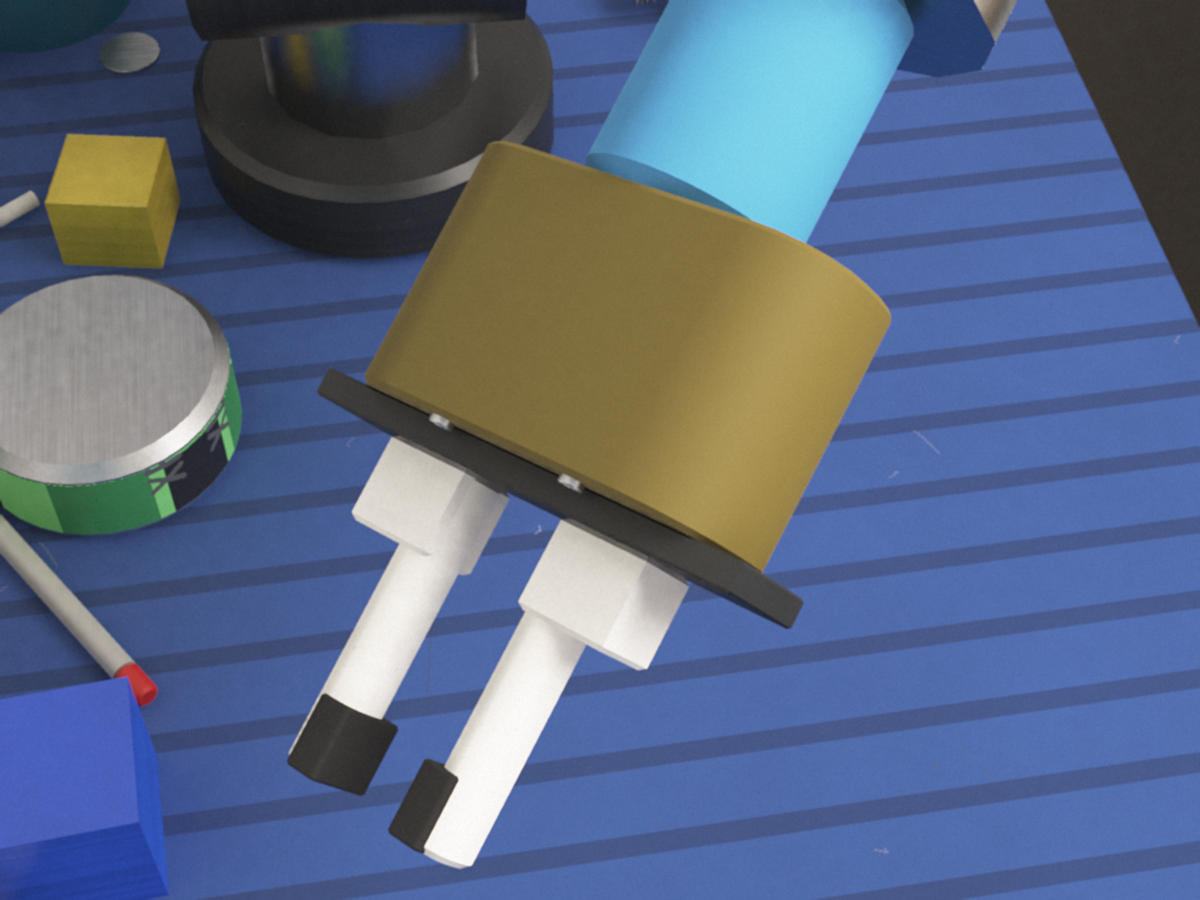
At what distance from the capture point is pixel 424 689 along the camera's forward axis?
1.837 ft

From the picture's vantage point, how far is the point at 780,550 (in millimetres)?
591

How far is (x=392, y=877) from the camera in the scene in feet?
1.717

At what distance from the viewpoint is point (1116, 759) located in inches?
21.52

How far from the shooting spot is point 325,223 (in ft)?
2.130

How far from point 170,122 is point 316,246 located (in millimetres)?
94

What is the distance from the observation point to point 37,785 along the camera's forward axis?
1.611 feet

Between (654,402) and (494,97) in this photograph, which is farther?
(494,97)

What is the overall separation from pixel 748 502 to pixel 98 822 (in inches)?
9.33

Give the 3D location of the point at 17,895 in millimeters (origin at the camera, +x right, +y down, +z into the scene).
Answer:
(-154, 118, 501)

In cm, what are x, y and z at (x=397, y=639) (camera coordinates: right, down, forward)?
(-3.8, 3.6, 35.9)

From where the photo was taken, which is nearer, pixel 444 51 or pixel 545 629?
pixel 545 629

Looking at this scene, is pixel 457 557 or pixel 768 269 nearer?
pixel 768 269

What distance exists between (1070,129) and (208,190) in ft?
1.046

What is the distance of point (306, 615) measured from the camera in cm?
57.5

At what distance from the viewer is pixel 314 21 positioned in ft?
1.984

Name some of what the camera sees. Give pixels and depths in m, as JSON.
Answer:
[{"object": "can", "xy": [112, 405], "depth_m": 0.580}, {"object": "coin", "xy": [129, 53], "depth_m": 0.729}]

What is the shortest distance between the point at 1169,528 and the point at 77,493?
13.27 inches
